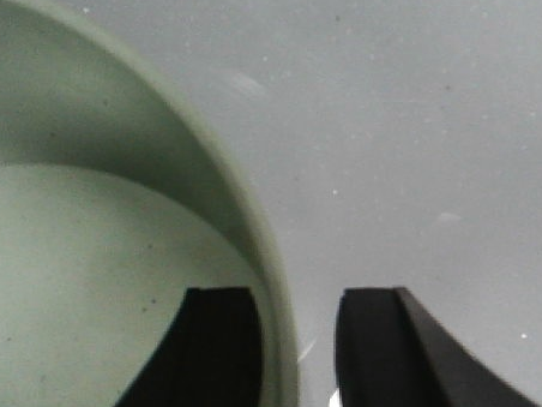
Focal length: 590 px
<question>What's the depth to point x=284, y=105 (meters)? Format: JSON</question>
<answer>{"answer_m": 0.15}</answer>
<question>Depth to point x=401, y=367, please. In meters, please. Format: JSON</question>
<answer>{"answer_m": 0.09}</answer>
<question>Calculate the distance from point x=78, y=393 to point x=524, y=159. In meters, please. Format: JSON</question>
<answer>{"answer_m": 0.13}</answer>
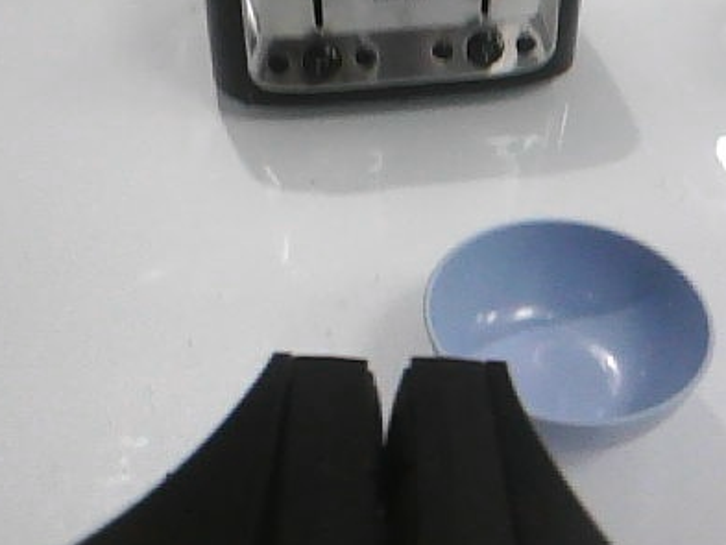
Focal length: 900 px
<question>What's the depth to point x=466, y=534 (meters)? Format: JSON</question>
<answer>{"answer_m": 0.08}</answer>
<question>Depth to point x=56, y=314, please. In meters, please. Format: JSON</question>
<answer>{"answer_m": 0.52}</answer>
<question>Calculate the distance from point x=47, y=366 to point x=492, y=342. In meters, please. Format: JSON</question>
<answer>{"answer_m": 0.24}</answer>
